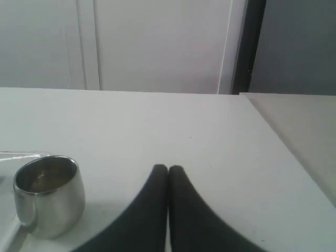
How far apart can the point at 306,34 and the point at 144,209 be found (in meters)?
0.92

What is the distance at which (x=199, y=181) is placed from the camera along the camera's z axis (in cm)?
43.1

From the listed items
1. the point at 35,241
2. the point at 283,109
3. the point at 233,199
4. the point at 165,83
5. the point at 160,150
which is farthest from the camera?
the point at 165,83

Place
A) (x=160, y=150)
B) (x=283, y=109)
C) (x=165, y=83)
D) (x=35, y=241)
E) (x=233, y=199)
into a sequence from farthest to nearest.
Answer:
(x=165, y=83), (x=283, y=109), (x=160, y=150), (x=233, y=199), (x=35, y=241)

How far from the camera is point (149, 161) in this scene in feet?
1.54

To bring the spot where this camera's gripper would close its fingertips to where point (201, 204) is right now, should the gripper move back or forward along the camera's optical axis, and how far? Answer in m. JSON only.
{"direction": "back", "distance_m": 0.040}

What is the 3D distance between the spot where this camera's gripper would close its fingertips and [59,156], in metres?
0.25

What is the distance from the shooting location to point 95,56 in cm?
87.8

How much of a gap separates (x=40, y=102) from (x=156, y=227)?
68.6 cm

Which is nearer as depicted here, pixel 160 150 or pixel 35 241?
pixel 35 241

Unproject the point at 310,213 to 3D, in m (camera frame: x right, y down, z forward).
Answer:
(0.208, 0.143, 0.379)

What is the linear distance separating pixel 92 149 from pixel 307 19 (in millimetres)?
750

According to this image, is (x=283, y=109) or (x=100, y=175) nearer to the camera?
(x=100, y=175)

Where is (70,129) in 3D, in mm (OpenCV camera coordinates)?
(-206, 33, 551)

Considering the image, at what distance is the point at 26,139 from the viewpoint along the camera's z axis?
20.09 inches

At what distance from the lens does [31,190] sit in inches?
12.08

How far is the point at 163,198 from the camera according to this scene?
0.09m

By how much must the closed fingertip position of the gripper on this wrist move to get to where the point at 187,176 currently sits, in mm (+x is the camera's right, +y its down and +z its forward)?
(8, -9, -25)

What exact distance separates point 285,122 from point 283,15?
376 mm

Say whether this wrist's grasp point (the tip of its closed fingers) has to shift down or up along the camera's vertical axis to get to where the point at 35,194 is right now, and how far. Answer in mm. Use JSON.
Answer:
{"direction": "down", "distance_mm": 54}

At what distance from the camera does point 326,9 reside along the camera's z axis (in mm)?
786

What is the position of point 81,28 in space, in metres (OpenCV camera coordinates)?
(-0.276, -0.278, 0.839)

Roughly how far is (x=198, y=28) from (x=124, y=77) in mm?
302

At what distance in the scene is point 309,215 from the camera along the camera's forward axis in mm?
375

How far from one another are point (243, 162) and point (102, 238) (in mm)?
454

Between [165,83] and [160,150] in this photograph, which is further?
[165,83]

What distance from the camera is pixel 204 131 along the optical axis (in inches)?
22.63
